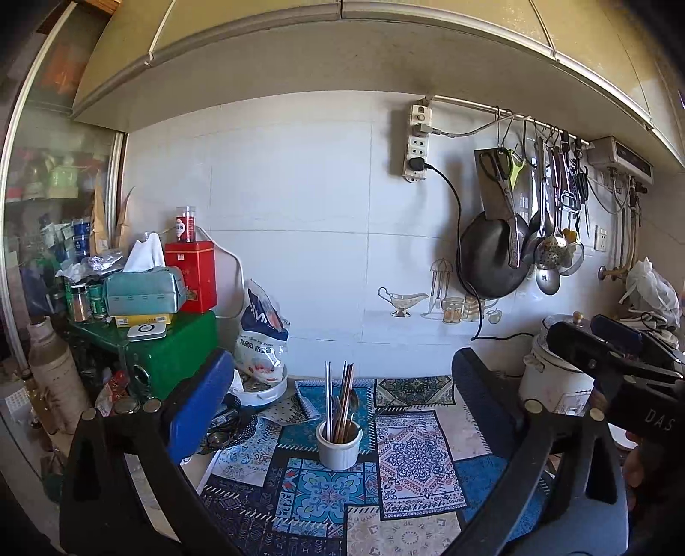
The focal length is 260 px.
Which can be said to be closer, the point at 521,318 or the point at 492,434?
the point at 492,434

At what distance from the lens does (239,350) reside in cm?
62.1

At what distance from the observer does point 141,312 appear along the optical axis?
0.479m

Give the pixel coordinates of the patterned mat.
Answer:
[411, 466]

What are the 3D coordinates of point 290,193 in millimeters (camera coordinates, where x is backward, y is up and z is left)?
(-636, 209, 132)

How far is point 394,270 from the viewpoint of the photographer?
65.6 centimetres

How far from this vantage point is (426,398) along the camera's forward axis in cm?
69.2

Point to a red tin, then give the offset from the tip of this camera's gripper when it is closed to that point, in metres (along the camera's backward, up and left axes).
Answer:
(192, 273), offset (-0.476, 0.039, 0.391)

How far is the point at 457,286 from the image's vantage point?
0.651 m

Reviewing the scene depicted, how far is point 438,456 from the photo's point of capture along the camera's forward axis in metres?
0.466

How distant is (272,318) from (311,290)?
14.0 cm

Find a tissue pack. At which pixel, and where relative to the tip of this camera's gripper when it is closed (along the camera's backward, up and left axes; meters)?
(143,286), offset (-0.352, 0.009, 0.464)

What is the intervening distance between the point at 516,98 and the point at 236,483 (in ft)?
3.495

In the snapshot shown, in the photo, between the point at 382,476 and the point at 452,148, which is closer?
the point at 382,476

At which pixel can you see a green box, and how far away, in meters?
[179, 354], 0.491 meters

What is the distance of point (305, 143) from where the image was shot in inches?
23.91

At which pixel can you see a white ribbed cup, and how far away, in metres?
[341, 449], 0.415 metres

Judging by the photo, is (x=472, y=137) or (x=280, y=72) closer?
(x=280, y=72)

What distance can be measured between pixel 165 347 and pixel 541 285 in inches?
36.26

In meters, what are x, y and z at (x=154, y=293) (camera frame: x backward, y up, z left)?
(-0.493, -0.042, 0.435)

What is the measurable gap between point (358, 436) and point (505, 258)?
52.0 centimetres

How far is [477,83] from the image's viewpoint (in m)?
0.423

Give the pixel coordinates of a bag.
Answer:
(261, 334)
